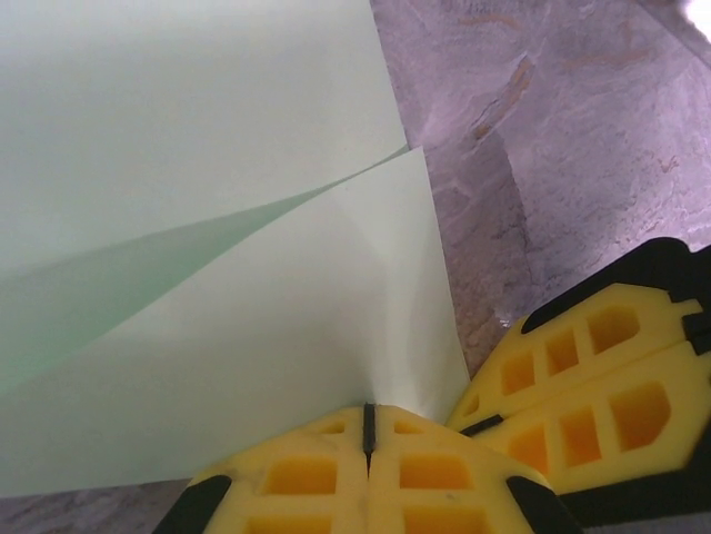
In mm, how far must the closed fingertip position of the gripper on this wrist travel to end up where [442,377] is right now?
24

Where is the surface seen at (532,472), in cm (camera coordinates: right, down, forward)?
(2.5, 3.0, 6.3)

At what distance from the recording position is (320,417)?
83mm

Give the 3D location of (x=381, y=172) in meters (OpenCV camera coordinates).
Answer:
(0.004, -0.018, 0.083)

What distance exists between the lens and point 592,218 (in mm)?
129

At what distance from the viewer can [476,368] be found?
0.372 feet

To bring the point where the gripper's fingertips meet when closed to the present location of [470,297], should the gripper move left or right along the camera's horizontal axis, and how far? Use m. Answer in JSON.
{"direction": "right", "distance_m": 0.025}

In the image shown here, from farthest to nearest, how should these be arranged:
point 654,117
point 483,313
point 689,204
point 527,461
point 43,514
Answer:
1. point 689,204
2. point 654,117
3. point 483,313
4. point 527,461
5. point 43,514

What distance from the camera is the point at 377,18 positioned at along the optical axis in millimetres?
76

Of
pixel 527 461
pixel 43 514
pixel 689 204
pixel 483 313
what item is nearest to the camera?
pixel 43 514

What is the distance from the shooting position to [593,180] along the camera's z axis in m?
0.125

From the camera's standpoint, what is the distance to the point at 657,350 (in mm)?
74

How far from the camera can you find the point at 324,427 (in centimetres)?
7.8

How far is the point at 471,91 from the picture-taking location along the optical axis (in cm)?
9.2

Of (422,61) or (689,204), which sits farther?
(689,204)

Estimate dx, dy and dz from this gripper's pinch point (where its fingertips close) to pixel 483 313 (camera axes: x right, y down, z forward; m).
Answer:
(0.030, -0.024, 0.017)

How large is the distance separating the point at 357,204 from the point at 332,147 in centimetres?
1.1

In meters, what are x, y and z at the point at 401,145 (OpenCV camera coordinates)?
(0.008, -0.024, 0.085)

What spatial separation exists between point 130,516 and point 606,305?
9.6 centimetres

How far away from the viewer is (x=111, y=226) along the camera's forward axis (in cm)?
6.0

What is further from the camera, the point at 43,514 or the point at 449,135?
the point at 449,135

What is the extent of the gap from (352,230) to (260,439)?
0.042 m

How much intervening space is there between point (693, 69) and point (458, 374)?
0.132 metres

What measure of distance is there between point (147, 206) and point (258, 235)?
0.056 feet

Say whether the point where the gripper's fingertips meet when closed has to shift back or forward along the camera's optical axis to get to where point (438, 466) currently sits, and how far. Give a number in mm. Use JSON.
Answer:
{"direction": "back", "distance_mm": 24}

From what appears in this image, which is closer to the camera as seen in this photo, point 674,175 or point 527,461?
point 527,461
